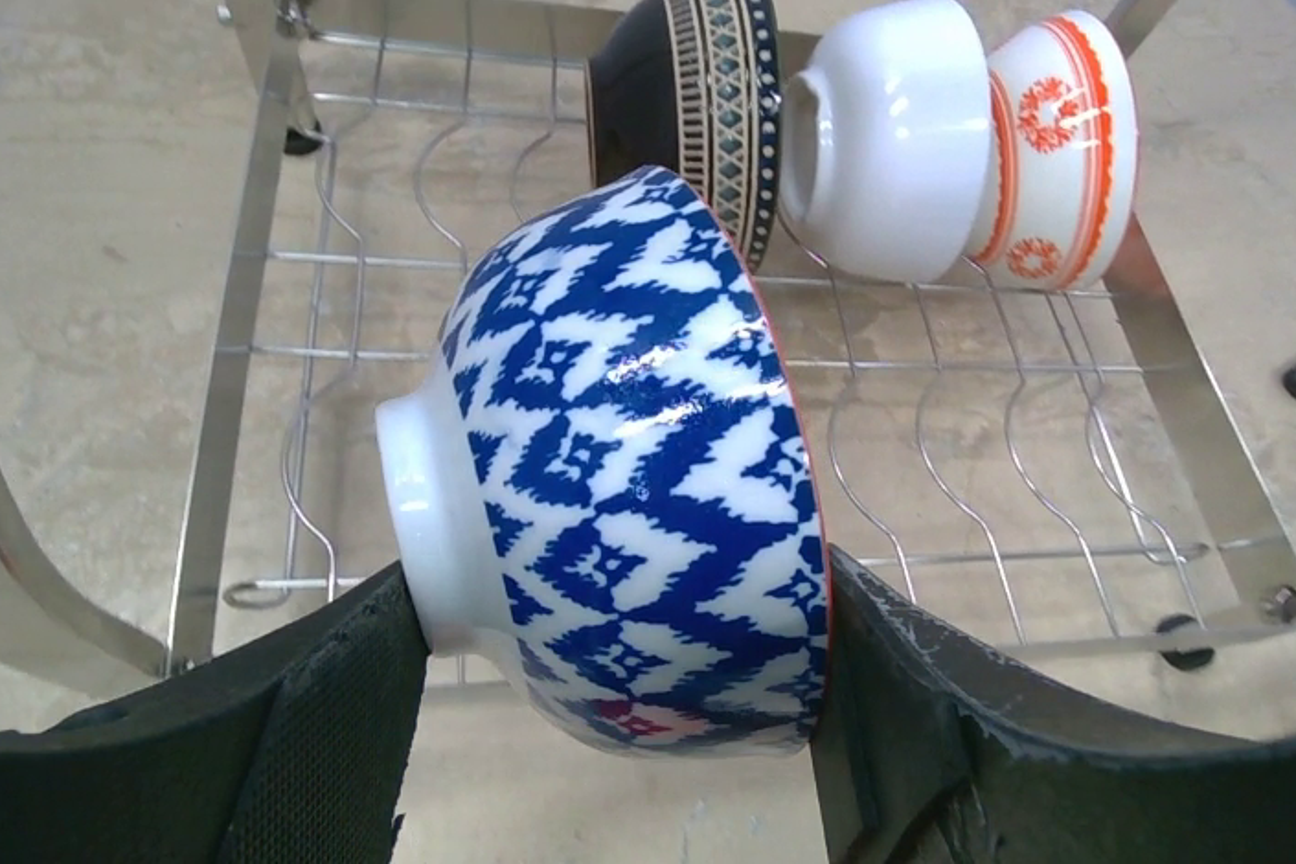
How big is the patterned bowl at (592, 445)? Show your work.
True span ≈ 8.7 cm
Edges: (539, 218), (661, 754)
Span in the image = √((661 - 539)² + (754 - 218)²) = 550 px
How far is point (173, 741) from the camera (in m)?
0.065
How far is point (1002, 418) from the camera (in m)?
0.378
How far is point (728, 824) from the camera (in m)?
0.273
